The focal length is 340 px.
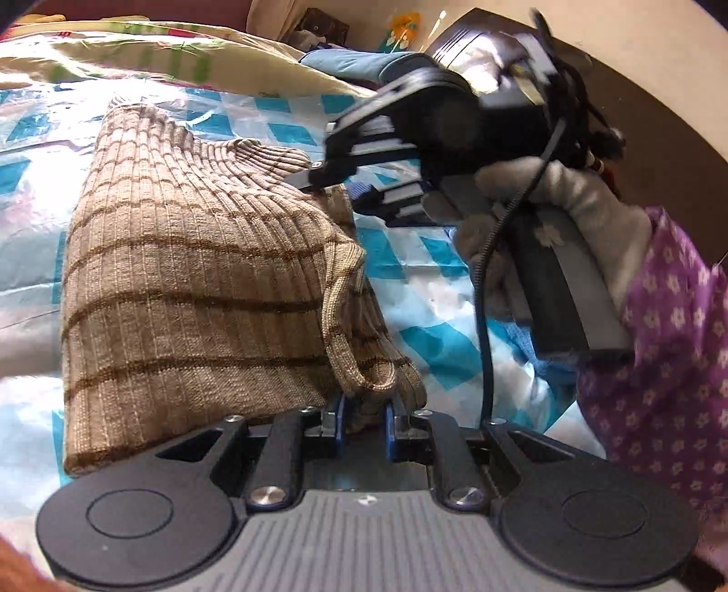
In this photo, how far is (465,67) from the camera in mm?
1128

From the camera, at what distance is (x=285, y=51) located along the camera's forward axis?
0.779 metres

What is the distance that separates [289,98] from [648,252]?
1.687 feet

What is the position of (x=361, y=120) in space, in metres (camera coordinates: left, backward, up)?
(0.002, -0.148, 0.096)

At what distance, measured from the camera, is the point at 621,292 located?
0.122 metres

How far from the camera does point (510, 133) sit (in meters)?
0.134

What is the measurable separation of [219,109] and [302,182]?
246 millimetres

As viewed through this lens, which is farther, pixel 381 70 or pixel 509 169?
pixel 381 70

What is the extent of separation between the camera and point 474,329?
0.882 ft

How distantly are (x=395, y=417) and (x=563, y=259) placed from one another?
10.2 centimetres

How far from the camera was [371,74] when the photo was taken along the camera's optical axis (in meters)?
0.660

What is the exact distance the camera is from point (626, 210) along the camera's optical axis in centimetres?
12.5

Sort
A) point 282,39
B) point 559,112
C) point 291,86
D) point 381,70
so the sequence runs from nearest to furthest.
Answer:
point 559,112 → point 291,86 → point 381,70 → point 282,39

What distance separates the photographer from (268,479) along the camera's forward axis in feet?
0.213

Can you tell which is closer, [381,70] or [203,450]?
[203,450]

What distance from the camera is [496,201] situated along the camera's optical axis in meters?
0.152

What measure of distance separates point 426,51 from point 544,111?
165.8cm

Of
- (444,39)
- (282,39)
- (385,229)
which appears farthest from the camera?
(282,39)

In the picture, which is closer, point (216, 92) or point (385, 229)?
point (385, 229)

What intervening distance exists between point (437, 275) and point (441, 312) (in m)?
0.053

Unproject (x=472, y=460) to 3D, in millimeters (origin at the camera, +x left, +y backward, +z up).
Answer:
(-25, -72, -34)

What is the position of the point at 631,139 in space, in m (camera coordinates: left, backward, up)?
(-0.740, -0.628, 0.492)

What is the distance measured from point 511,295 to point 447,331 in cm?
10.0
